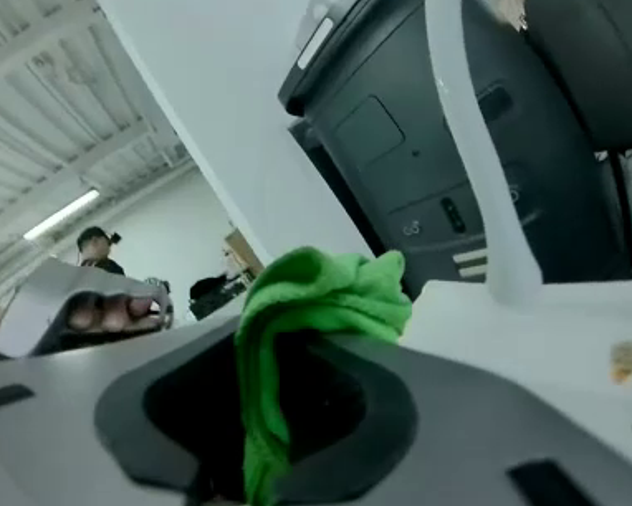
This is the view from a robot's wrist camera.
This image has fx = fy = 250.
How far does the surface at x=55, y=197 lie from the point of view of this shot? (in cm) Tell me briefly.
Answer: Depth: 189.9 cm.
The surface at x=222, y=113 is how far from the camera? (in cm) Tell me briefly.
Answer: Roughly 55.2 cm.
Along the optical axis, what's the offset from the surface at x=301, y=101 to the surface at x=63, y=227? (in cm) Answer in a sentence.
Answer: The surface at x=63, y=227 is 208.2 cm farther back.
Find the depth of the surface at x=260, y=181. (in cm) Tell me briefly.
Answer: 59.2 cm or so.
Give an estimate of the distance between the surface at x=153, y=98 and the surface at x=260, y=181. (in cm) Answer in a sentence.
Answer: I'd say 212.2 cm.
